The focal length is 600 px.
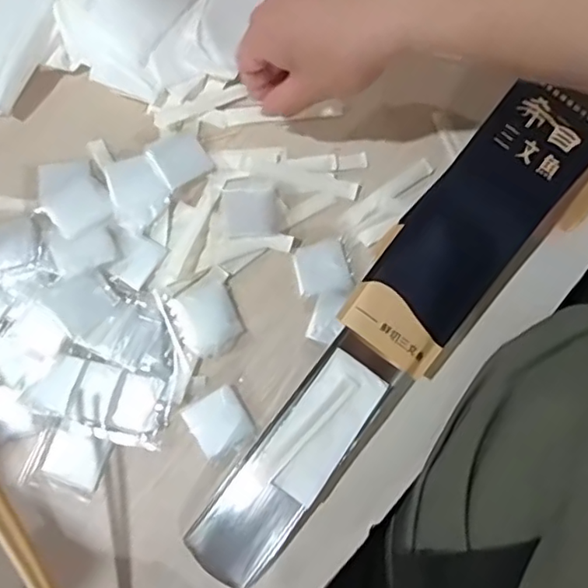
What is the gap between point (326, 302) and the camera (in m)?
0.44

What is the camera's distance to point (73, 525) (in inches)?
15.98

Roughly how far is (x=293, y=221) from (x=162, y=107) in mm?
137

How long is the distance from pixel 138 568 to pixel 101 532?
3.5 centimetres

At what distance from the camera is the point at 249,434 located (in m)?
0.42

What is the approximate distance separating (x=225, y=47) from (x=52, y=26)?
12.8cm

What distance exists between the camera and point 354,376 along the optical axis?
40.6 centimetres

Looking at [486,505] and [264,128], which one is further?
[264,128]

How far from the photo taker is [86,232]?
43.7 centimetres

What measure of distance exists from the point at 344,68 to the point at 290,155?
0.340 feet

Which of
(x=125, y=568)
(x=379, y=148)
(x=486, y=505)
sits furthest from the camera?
(x=379, y=148)

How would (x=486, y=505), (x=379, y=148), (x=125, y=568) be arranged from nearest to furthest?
(x=486, y=505) < (x=125, y=568) < (x=379, y=148)

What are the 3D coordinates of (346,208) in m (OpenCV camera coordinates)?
(0.040, -0.066, 0.458)

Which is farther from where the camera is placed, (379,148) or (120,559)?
(379,148)

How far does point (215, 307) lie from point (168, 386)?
65mm

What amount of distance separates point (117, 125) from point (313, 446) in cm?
28.3

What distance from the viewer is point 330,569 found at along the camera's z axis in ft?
1.33

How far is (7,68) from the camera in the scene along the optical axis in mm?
439

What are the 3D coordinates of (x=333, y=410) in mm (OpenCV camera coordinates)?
(27, 79, 403)

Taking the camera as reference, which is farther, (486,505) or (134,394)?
(134,394)

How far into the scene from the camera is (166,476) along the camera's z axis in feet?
1.35

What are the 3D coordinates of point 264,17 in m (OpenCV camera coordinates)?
(-0.019, -0.173, 0.374)

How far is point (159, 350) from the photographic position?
0.42 meters
